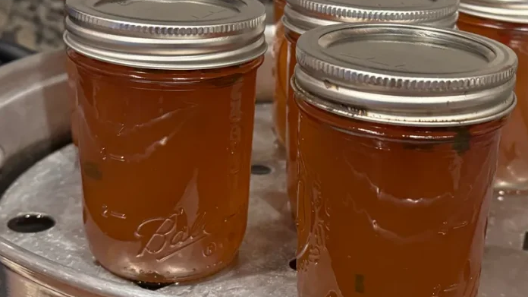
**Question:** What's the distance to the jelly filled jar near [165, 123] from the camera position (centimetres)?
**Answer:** 40

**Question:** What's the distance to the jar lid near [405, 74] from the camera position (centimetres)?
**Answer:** 35

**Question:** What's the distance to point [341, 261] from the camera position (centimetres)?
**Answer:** 38

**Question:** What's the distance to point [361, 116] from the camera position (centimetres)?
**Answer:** 36

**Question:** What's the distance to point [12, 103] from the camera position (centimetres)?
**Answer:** 51

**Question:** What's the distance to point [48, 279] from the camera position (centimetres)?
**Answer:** 36

